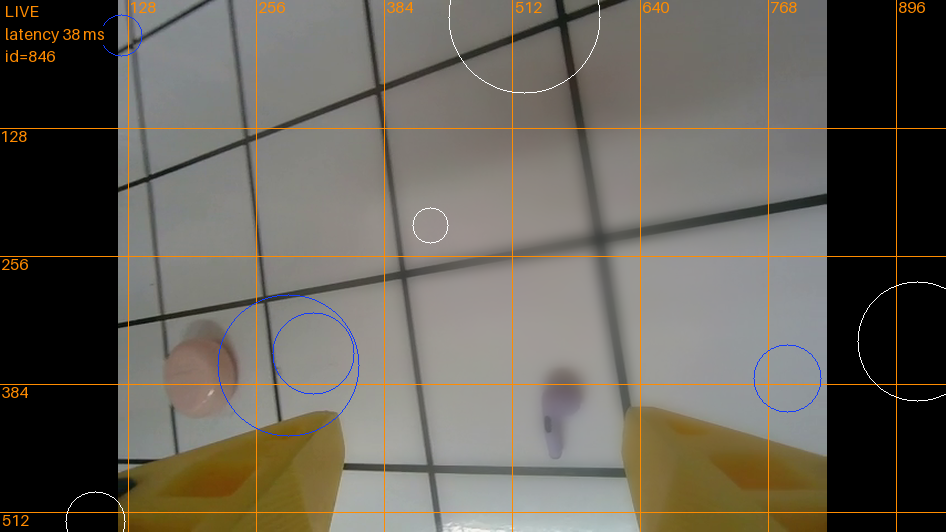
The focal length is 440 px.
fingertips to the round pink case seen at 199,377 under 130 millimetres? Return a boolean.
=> False
